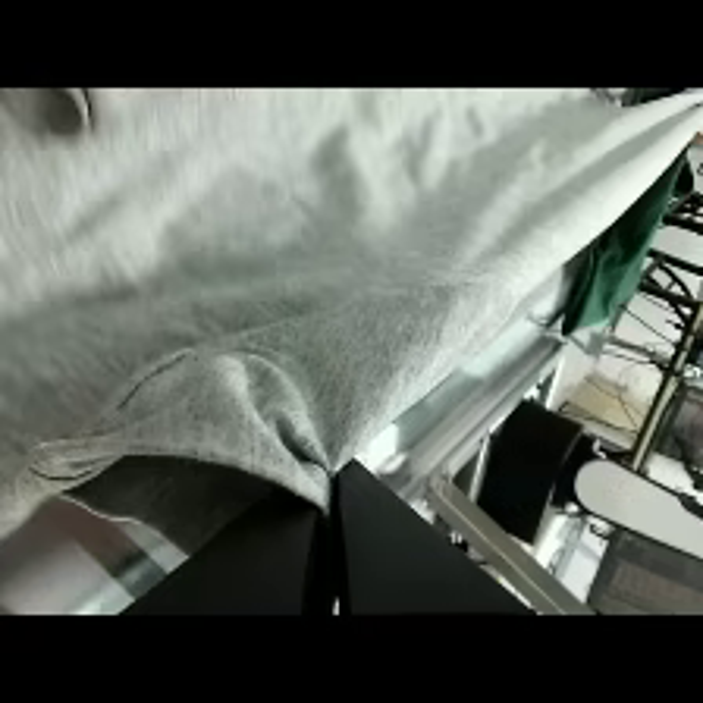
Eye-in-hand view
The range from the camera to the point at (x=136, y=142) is 10 inches.
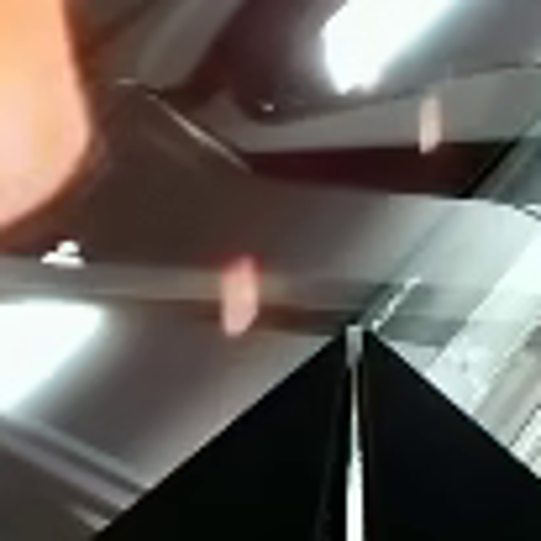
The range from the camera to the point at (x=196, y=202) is 13 inches.
